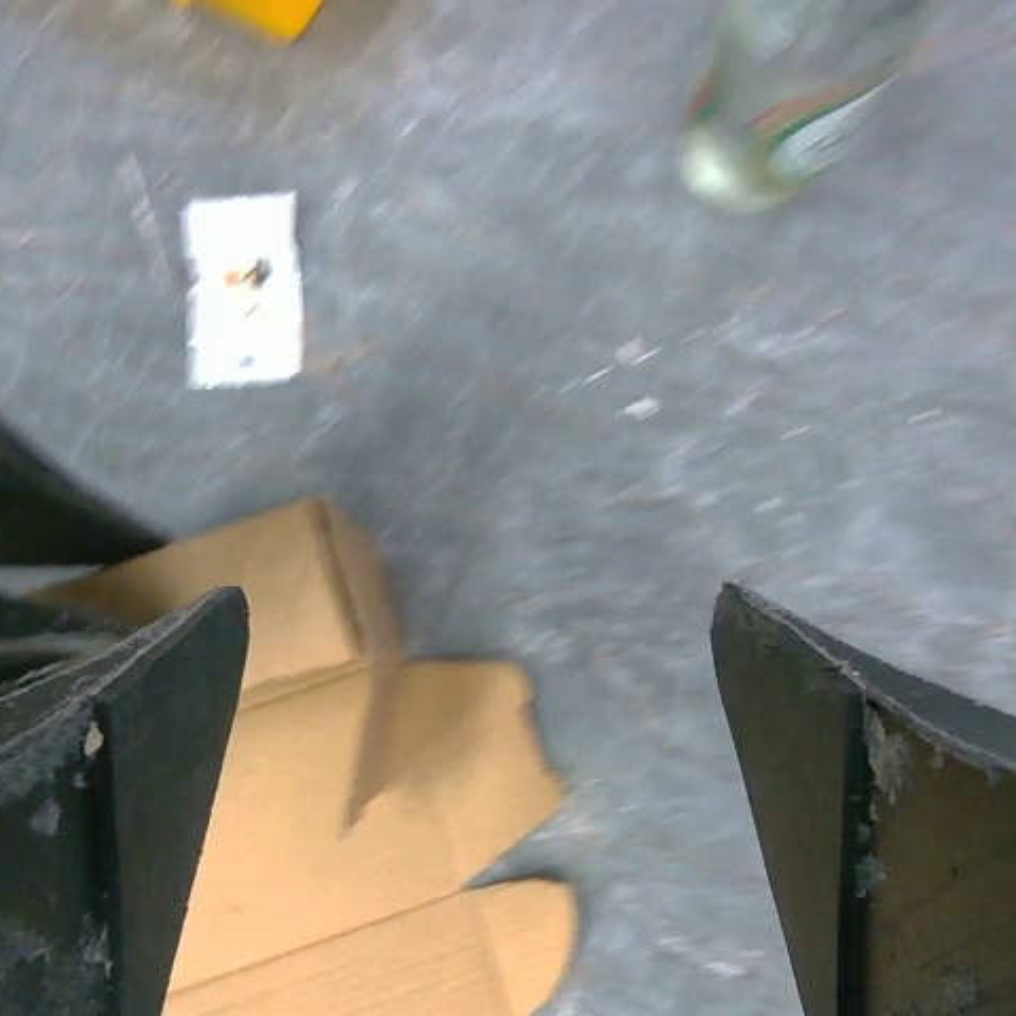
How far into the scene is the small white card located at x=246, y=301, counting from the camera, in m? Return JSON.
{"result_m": 0.349}

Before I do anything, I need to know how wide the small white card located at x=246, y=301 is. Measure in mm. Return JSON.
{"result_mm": 48}

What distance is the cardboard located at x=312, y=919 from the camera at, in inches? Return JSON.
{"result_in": 12.1}

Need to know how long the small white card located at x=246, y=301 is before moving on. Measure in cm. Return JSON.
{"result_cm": 8.0}

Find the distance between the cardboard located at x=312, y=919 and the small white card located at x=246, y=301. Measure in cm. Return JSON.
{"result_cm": 24.8}

